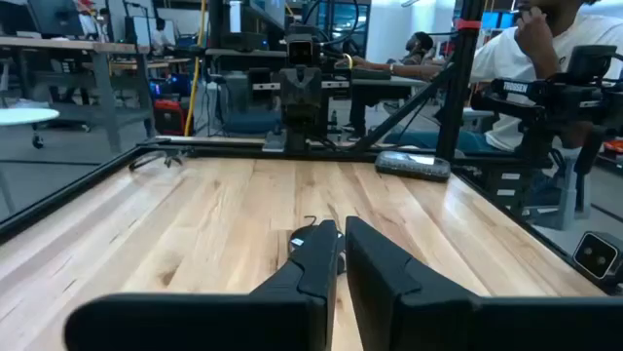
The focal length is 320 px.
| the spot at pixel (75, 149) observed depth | 111.0 in |
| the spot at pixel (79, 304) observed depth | 12.8 in |
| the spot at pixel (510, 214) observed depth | 22.0 in |
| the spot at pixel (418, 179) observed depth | 27.0 in |
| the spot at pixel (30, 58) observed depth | 114.8 in |
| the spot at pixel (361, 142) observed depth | 30.9 in |
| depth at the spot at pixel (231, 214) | 19.9 in |
